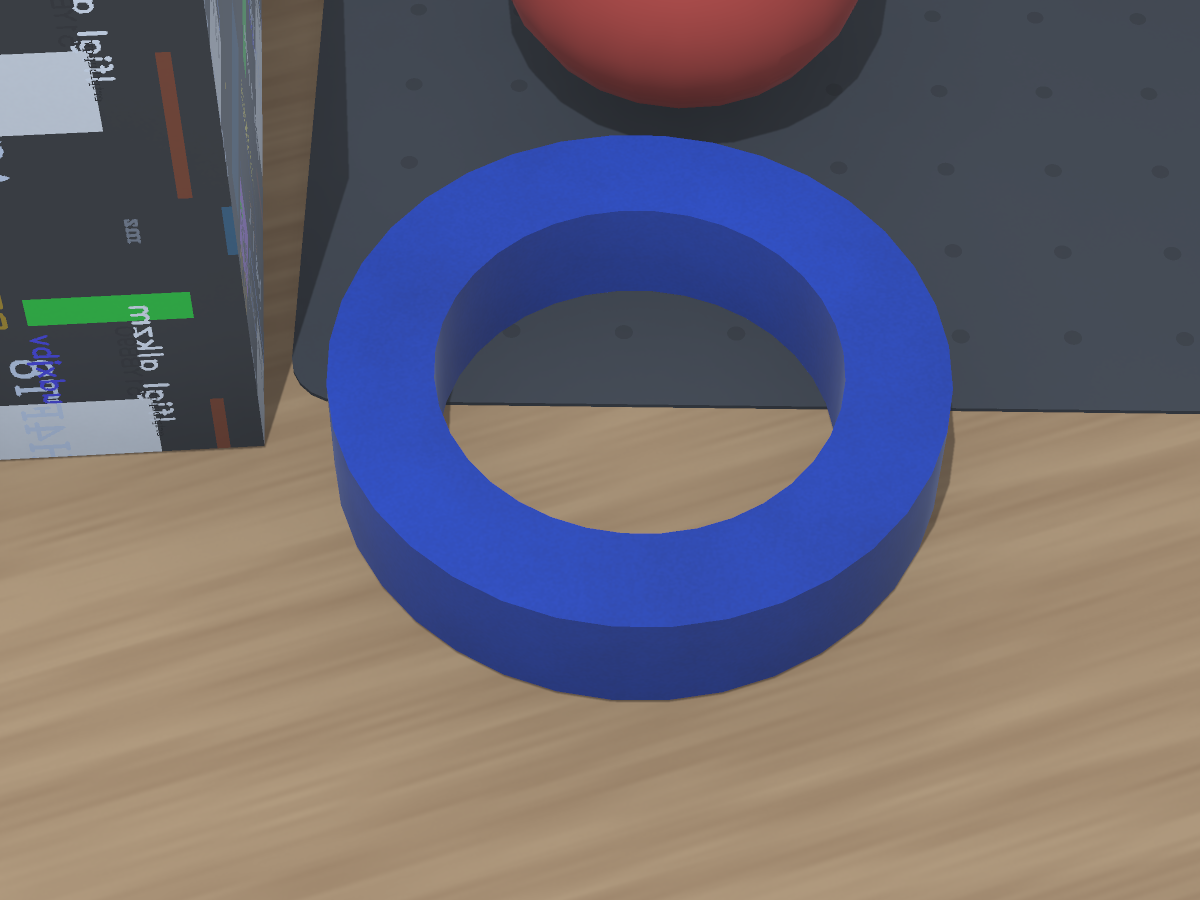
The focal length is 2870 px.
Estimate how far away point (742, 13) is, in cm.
55.6
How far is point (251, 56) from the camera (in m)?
0.573
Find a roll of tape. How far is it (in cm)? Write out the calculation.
Pixel: (638, 586)
Endpoints: (330, 417), (948, 417)
Span in the image = 948 - 330 = 618 px
Actual span ≈ 11.3 cm
Distance = focal length · actual span / span in the image = 2870 · 11.3 / 618 = 52.5 cm
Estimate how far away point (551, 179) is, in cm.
55.8
